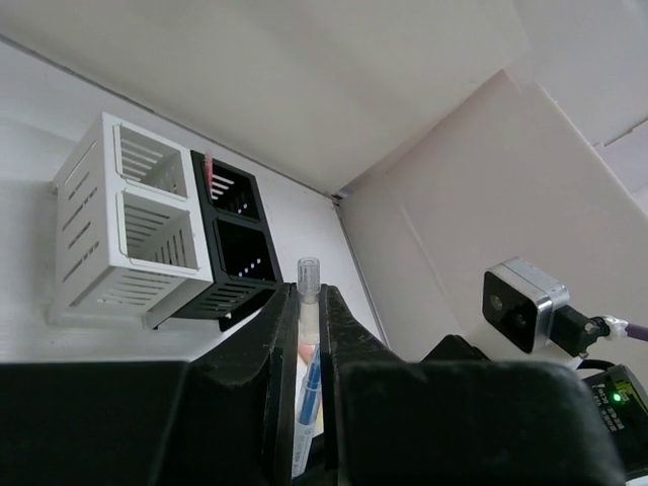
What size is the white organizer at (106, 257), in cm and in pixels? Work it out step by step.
True span ≈ 21.7 cm
Opposite edges: (129, 319), (137, 127)
Span in the image = √((137 − 129)² + (319 − 127)²) = 192 px
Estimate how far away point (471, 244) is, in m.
0.873
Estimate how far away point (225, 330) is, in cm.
55.0
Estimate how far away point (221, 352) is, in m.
0.083
